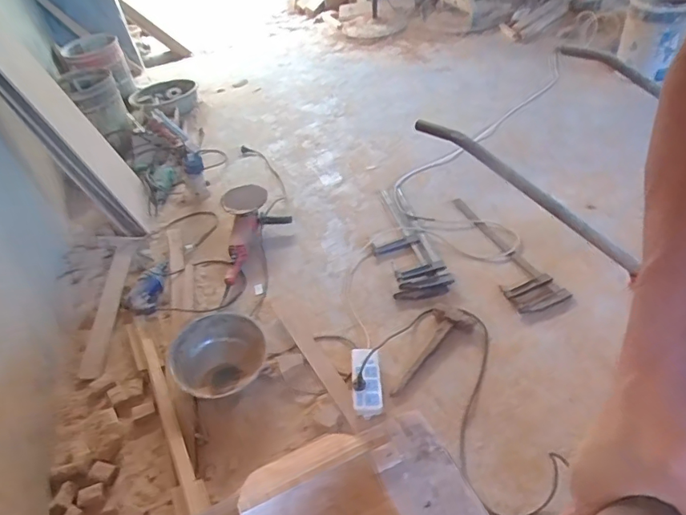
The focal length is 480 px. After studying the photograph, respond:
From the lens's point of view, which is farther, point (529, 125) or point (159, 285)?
point (529, 125)

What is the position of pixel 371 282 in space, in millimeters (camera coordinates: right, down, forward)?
(95, 85, 1621)

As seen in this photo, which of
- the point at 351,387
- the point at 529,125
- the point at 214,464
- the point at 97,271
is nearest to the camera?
the point at 214,464

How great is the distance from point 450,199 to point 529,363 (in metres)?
0.730

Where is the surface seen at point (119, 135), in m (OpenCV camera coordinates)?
(-0.984, -0.536, 2.136)

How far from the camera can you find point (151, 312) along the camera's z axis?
1570 millimetres

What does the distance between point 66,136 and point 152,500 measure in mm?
1211

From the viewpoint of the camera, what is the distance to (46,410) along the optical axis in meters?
1.284

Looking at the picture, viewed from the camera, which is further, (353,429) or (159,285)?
(159,285)

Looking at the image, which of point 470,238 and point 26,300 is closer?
point 26,300

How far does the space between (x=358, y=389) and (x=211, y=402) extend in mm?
398

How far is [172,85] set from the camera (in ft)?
8.335

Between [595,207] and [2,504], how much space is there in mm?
1957

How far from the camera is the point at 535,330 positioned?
1.422 meters

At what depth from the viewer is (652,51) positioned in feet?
7.120

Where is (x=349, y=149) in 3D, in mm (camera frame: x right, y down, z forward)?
(32, -506, 2275)

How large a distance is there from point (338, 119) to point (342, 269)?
3.443ft

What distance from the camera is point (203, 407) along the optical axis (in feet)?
4.300

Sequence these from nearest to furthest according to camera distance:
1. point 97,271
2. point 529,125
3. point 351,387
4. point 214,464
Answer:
1. point 214,464
2. point 351,387
3. point 97,271
4. point 529,125

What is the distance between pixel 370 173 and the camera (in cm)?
209.8

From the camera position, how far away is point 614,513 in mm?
263

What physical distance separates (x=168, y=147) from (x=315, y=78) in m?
0.993

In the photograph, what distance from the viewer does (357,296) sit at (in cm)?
158.1
